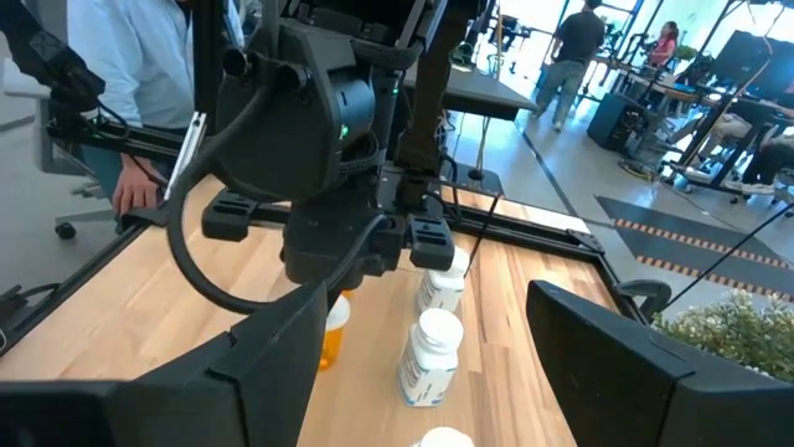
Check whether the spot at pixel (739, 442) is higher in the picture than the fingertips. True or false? false
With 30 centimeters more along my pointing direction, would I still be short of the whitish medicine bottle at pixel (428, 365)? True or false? false
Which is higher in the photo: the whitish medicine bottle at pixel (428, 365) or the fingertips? the fingertips
